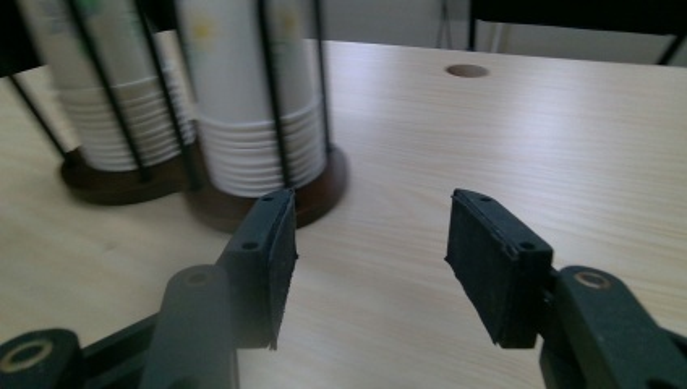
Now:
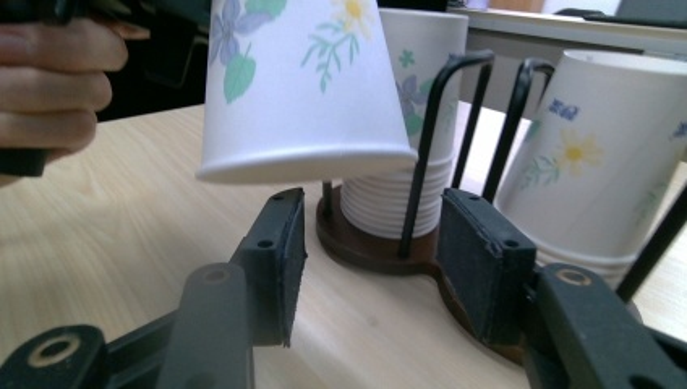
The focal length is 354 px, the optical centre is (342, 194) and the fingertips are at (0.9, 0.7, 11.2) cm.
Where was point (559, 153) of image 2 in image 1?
[191, 34]
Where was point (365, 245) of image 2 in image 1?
[109, 183]
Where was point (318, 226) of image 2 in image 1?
[59, 180]
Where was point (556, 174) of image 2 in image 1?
[201, 55]
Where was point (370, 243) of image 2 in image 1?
[113, 180]
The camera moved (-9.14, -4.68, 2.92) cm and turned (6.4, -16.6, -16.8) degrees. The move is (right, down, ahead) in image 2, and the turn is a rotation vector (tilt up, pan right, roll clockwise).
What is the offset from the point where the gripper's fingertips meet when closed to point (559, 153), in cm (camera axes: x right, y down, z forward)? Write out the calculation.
Same point in image 1: (191, 34)
Lens distortion: small
With the camera's turn undone = (191, 34) rotated by (-6.4, 16.6, 16.8) degrees = (345, 68)
Parallax in x = 345 − 559 = -214 px
Pixels from centre = 345 − 342 = 3 px
Depth = (focal length × move right − pixels from centre × move ahead) / parallax = (354 × (-9.14) − 3 × 2.92) / (-214) = (-3235.56 − 8.76) / (-214) = -3244.32 / (-214) = 15.2 cm
Right of the camera = (x − centre x) × depth / focal length = (559 − 342) × 15.2 / 354 = 9.3 cm
Down from the camera = (y − centre y) × depth / focal length = (153 − 194) × 15.2 / 354 = -1.8 cm
From the fingertips = (right, down, depth) − fingertips = (9.3, -1.8, 15.2) − (0.9, 0.7, 11.2) = (8.4, -2.5, 4.0) cm
Between the fingers? no
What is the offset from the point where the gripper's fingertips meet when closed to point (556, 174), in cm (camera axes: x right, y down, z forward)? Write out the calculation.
Same point in image 1: (201, 55)
Lens distortion: small
With the camera's turn undone = (201, 55) rotated by (-6.4, 16.6, 16.8) degrees = (348, 87)
Parallax in x = 348 − 556 = -208 px
Pixels from centre = 348 − 342 = 6 px
Depth = (focal length × move right − pixels from centre × move ahead) / parallax = (354 × (-9.14) − 6 × 2.92) / (-208) = (-3235.56 − 17.52) / (-208) = -3253.08 / (-208) = 15.6 cm
Right of the camera = (x − centre x) × depth / focal length = (556 − 342) × 15.6 / 354 = 9.4 cm
Down from the camera = (y − centre y) × depth / focal length = (174 − 194) × 15.6 / 354 = -0.9 cm
From the fingertips = (right, down, depth) − fingertips = (9.4, -0.9, 15.6) − (0.9, 0.7, 11.2) = (8.5, -1.6, 4.4) cm
Between the fingers? no
